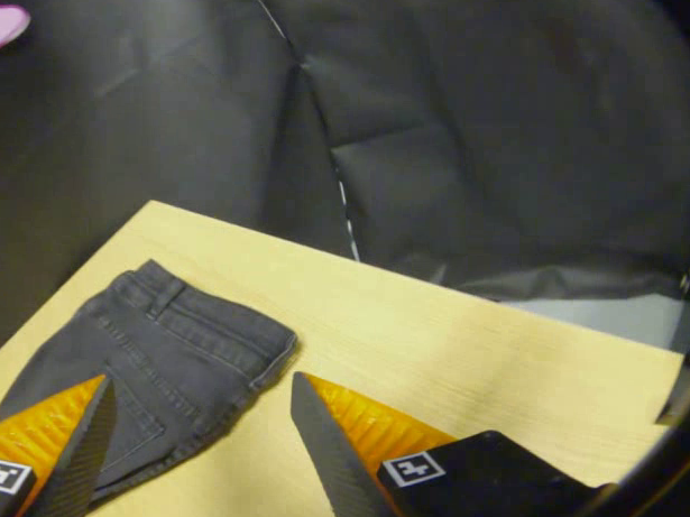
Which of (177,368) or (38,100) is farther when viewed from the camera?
(38,100)

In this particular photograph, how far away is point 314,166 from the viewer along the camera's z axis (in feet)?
2.435

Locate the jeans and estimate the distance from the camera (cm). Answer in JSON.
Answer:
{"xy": [163, 361], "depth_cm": 25.0}

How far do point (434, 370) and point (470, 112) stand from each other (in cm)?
63.3

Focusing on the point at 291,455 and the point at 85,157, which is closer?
the point at 291,455

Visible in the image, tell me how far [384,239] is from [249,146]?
0.498m

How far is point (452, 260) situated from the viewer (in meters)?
1.008

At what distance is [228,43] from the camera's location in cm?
49.1

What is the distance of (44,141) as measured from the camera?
0.333 meters

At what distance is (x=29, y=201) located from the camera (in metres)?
0.339

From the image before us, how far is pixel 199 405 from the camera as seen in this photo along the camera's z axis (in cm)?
21.2

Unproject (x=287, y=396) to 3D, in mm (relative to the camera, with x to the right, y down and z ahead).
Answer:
(-30, 102, 219)

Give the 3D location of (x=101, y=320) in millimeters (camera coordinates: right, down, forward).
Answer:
(-227, 74, 283)

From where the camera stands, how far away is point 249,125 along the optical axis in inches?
22.17

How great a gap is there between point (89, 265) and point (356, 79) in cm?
62.0

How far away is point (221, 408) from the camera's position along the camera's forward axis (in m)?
0.206

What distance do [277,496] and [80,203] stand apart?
0.503 metres

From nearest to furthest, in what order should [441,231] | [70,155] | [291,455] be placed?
1. [291,455]
2. [70,155]
3. [441,231]
